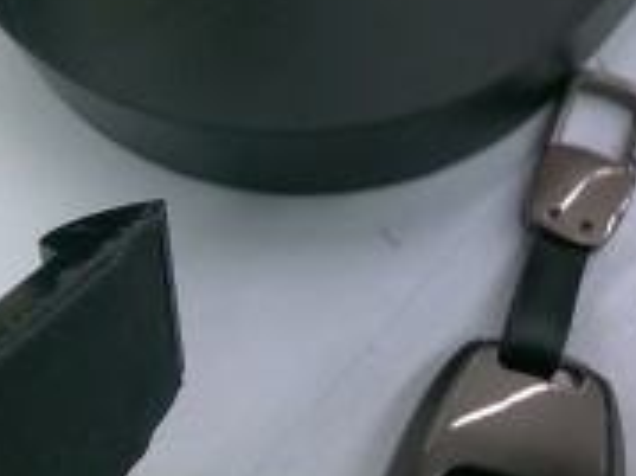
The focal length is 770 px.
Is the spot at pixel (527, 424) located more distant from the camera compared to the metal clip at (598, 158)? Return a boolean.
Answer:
False
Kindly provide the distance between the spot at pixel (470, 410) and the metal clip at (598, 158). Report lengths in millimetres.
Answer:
62 millimetres.
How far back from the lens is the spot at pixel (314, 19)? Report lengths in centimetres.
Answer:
17.9 centimetres.
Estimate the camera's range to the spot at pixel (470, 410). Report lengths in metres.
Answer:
0.130 metres.
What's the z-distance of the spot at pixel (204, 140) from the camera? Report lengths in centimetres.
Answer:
14.7 centimetres.
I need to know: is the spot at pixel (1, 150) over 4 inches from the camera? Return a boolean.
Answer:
True
